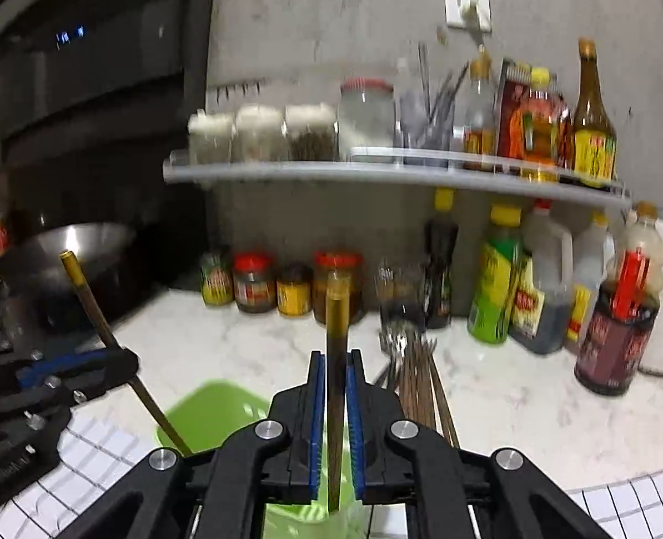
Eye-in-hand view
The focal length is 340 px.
Need depth of the spot at x=279, y=139 from the camera.
approx. 53.0 cm

Could you estimate how far the spot at x=452, y=370 is from the camera?
approx. 48.7 cm

Please compute the straight-line distance between the spot at x=279, y=139 and the spot at x=452, y=370.
approx. 46.1 cm

please estimate depth for the spot at x=580, y=418
approx. 34.9 cm

What is the distance between the camera and the spot at x=400, y=7?
approx. 48.6 cm

Compute the depth of the spot at x=306, y=396 in camera coordinates.
approx. 9.2 cm

What depth does the camera see the spot at x=314, y=132 at?
approx. 50.7 cm

